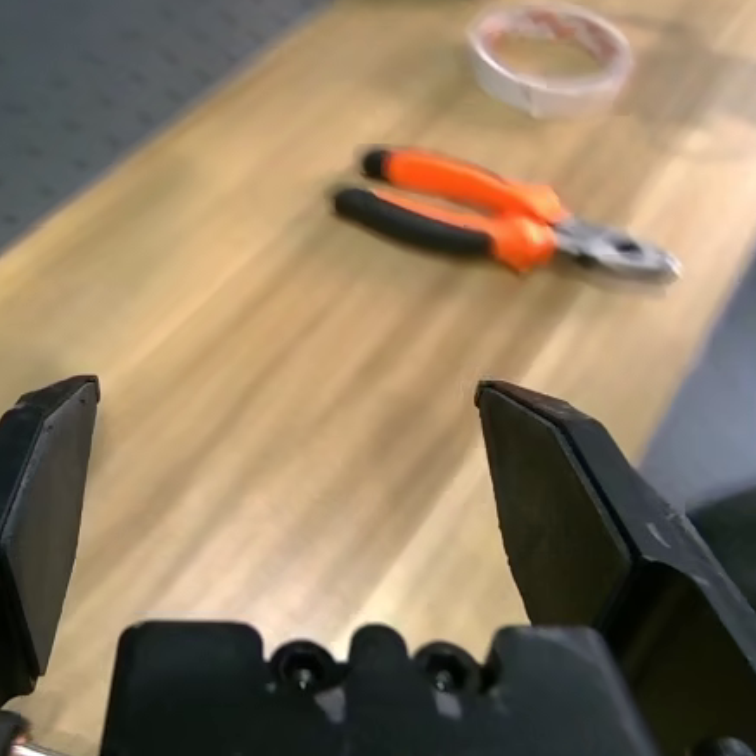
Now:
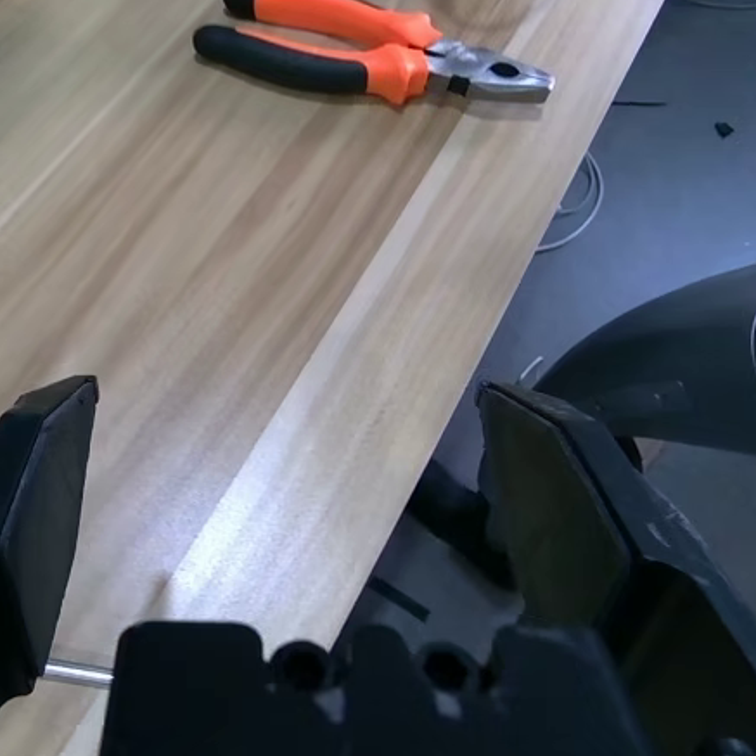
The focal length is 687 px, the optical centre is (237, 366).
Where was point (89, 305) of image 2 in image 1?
[220, 436]
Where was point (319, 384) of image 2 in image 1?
[437, 539]
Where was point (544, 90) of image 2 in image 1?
[667, 271]
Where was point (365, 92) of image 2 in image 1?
[491, 259]
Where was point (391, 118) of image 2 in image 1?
[514, 285]
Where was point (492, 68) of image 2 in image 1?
[614, 245]
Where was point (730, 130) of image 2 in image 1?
out of view
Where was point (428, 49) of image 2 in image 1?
[552, 222]
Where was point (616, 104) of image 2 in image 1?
hidden
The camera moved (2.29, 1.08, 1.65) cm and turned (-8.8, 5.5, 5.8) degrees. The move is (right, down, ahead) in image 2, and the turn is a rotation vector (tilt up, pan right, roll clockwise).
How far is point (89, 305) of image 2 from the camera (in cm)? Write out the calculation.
Match in image 1: (220, 436)
Lens distortion: small
With the camera's turn undone = (220, 436) rotated by (8.8, -5.5, -5.8) degrees = (156, 335)
Parallax in x = 156 − 89 = 67 px
Pixels from centre = 156 − 237 = -81 px
Depth = (focal length × move right − pixels from centre × move ahead) / parallax = (687 × 2.29 − (-81) × 1.65) / 67 = (1573.23 − (-133.65)) / 67 = 1706.88 / 67 = 25.5 cm
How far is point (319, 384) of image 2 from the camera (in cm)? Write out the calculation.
Match in image 1: (437, 539)
Lens distortion: small
With the camera's turn undone = (437, 539) rotated by (8.8, -5.5, -5.8) degrees = (374, 411)
Parallax in x = 374 − 319 = 55 px
Pixels from centre = 374 − 237 = 137 px
Depth = (focal length × move right − pixels from centre × move ahead) / parallax = (687 × 2.29 − 137 × 1.65) / 55 = (1573.23 − 226.05) / 55 = 1347.18 / 55 = 24.5 cm
